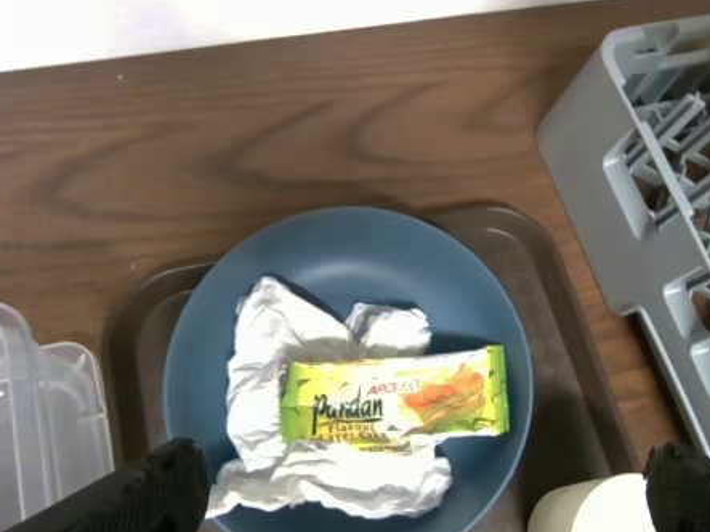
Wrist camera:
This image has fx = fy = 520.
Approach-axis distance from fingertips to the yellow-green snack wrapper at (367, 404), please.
17.3 cm.
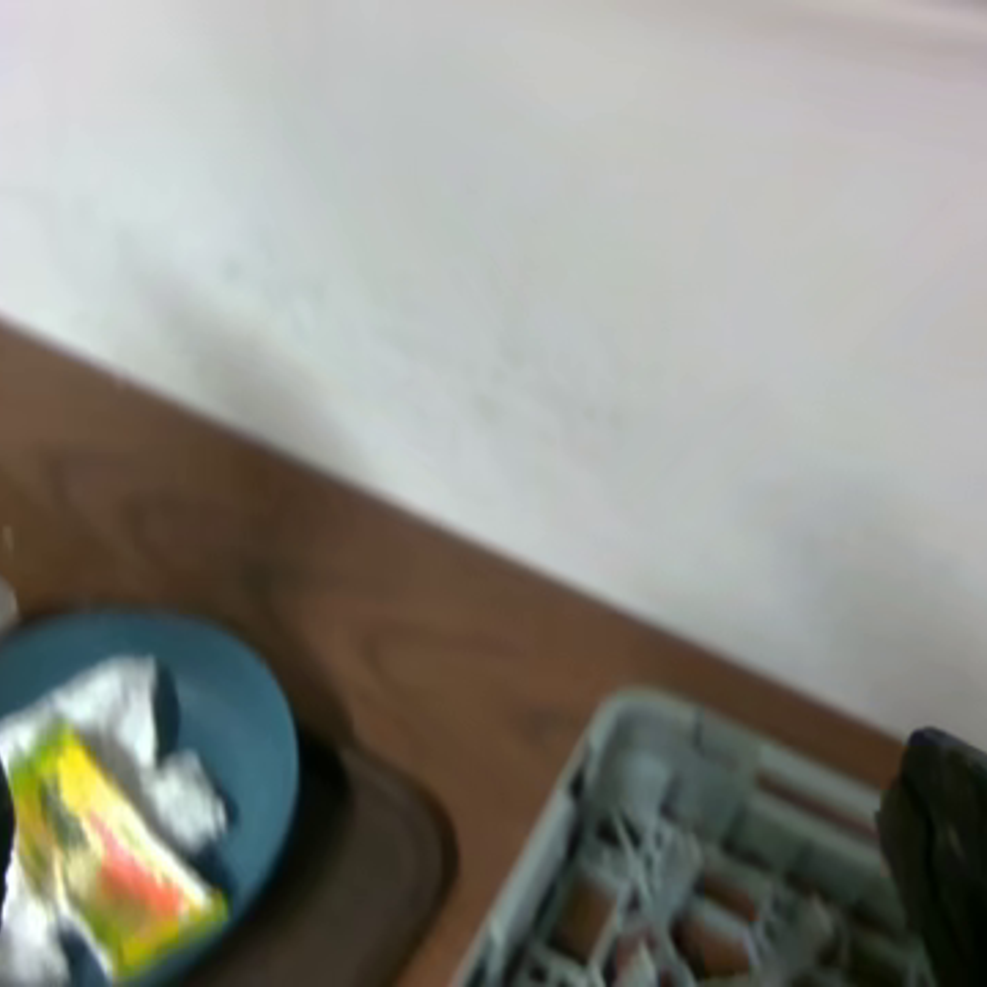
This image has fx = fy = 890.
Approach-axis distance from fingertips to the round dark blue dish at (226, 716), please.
31.9 cm.
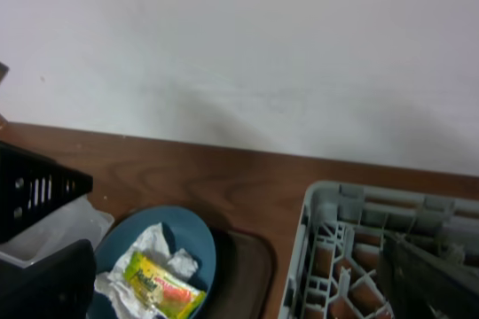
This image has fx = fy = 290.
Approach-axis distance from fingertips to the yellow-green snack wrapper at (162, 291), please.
22.1 cm.
